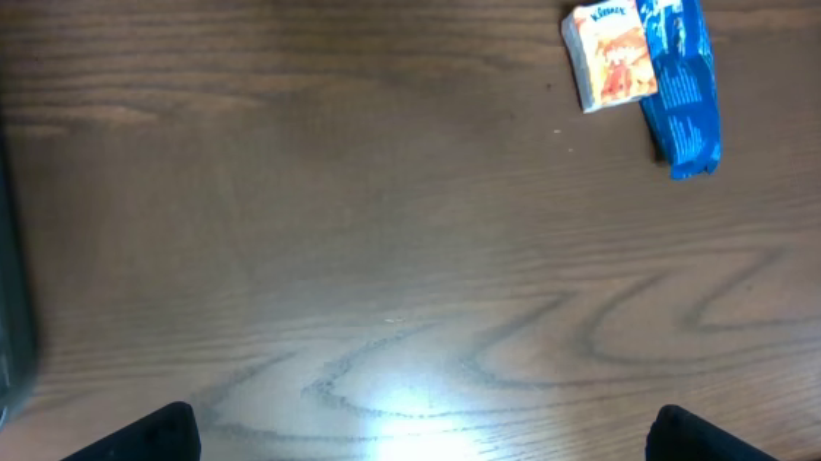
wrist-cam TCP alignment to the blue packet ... right 19.7 centimetres, up 2.1 centimetres
